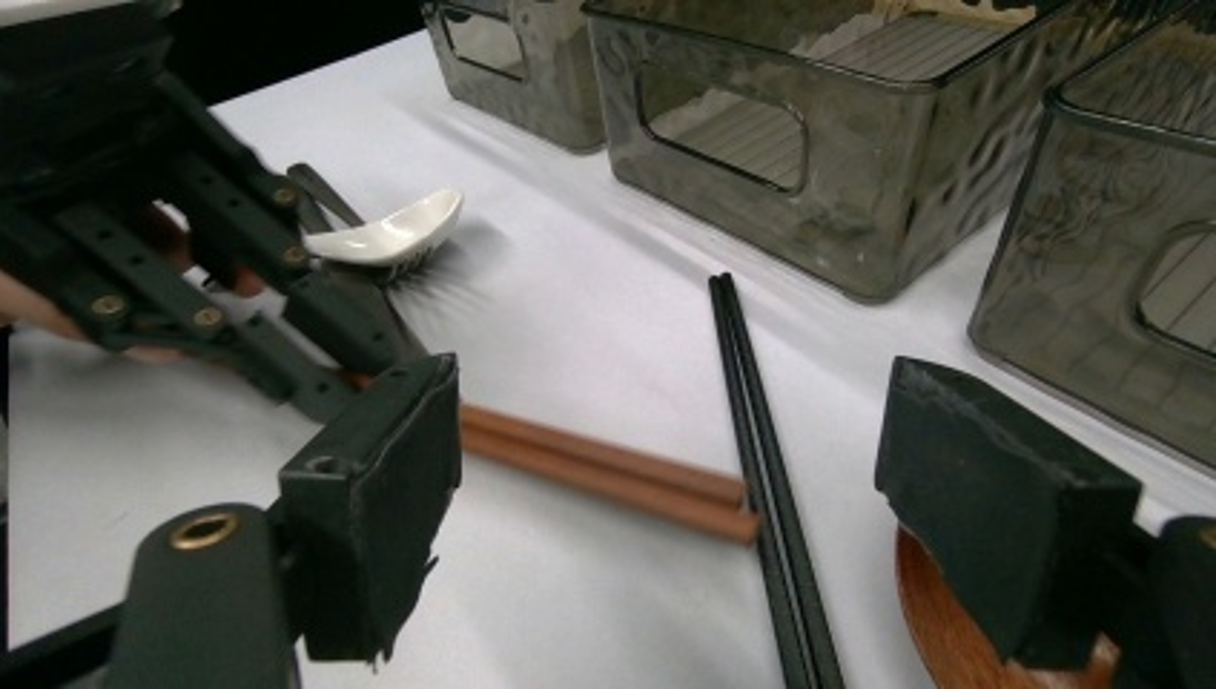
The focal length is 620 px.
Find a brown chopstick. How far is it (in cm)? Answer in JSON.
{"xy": [635, 480], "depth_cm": 16.8}
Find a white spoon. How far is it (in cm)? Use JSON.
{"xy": [394, 239], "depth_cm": 26.7}
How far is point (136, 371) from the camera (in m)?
0.25
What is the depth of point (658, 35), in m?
0.22
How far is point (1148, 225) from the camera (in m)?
0.13
